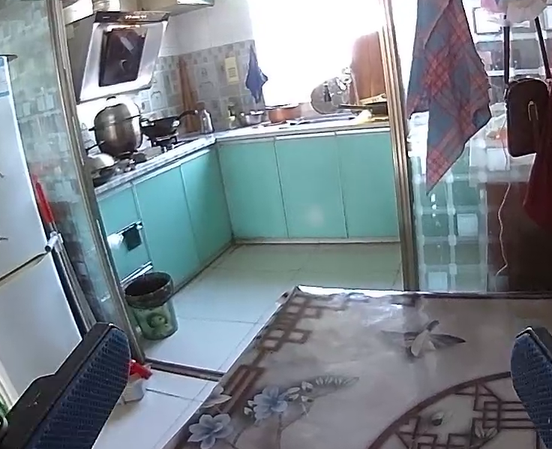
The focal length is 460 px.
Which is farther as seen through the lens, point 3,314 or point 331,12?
point 331,12

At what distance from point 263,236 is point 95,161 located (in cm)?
138.1

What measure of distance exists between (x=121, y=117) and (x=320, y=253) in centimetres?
145.5

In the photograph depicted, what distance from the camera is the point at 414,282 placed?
132.5cm

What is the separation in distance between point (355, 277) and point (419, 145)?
1396 mm

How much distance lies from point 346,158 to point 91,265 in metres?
1.586

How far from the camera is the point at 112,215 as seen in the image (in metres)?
2.179

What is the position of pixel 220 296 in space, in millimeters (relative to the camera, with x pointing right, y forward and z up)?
(-310, 2531, -400)

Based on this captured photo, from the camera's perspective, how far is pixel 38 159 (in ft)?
6.013

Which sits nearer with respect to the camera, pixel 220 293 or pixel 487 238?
pixel 487 238

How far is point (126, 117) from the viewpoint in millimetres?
2523

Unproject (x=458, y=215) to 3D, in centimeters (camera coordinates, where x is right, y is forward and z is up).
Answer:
(51.1, 123.1, 2.0)

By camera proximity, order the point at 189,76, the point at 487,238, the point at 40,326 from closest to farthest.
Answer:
the point at 487,238
the point at 40,326
the point at 189,76

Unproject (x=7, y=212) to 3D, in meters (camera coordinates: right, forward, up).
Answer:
(-1.048, 1.583, 0.029)

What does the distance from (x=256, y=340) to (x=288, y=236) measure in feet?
7.699

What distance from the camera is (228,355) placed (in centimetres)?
197.5

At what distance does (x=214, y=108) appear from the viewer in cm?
347.9

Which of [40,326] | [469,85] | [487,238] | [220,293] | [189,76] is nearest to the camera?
[469,85]

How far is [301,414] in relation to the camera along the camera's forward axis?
55.3cm

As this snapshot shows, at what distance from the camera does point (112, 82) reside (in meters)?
2.690

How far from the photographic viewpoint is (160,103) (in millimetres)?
3301

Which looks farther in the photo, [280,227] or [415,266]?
[280,227]

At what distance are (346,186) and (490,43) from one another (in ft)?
5.954
